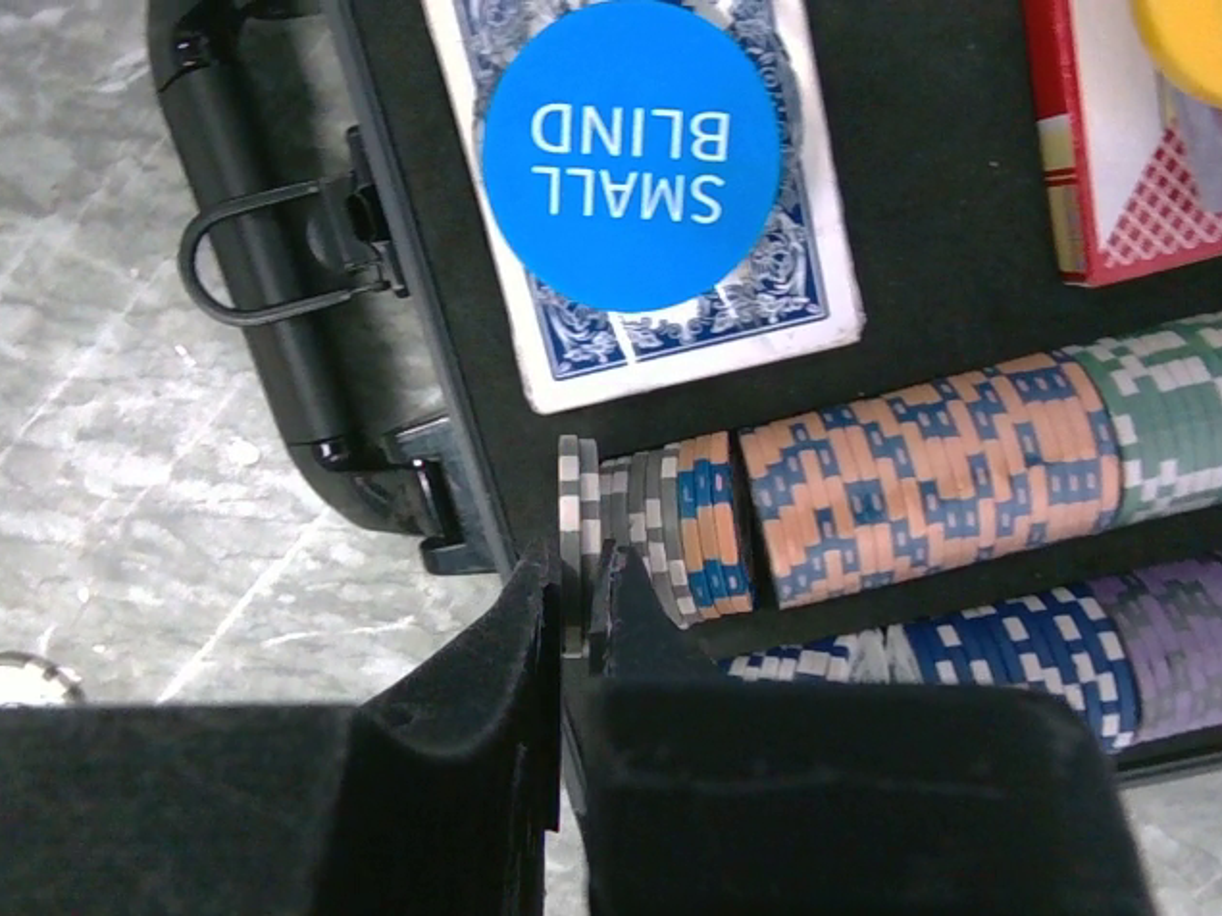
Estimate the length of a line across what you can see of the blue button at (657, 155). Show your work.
Actual span ≈ 4.9 cm
Opposite edges: (483, 155), (780, 155)
Span in the image = 780 - 483 = 297 px
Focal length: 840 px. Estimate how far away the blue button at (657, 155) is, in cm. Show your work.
Depth = focal length × actual span / span in the image = 840 × 4.9 / 297 = 13.9 cm
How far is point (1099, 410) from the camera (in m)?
0.156
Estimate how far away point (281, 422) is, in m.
0.210
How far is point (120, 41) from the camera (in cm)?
20.4
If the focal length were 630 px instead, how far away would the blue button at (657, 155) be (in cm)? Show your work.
Depth = focal length × actual span / span in the image = 630 × 4.9 / 297 = 10.4 cm
